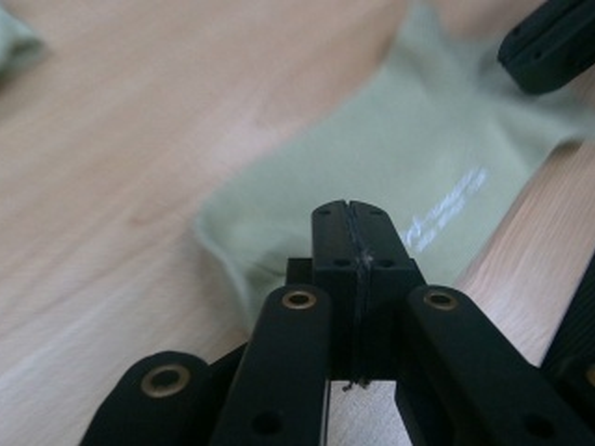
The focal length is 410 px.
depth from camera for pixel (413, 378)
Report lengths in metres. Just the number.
0.071
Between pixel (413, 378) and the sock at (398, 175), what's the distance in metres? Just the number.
0.093
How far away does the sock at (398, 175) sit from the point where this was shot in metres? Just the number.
0.150
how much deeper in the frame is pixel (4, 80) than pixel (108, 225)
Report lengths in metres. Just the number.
0.023
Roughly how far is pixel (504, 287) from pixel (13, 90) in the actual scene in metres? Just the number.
0.190
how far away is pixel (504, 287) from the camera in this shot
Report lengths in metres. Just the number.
0.134
